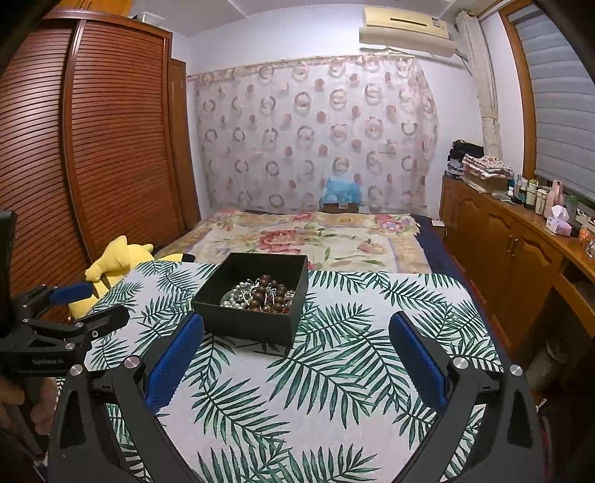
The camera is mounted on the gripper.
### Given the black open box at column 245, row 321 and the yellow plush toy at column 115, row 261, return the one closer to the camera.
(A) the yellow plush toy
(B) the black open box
(B) the black open box

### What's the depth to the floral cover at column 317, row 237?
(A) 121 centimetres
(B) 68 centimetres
(A) 121 centimetres

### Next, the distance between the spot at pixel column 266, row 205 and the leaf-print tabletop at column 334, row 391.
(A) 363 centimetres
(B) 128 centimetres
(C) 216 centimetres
(C) 216 centimetres

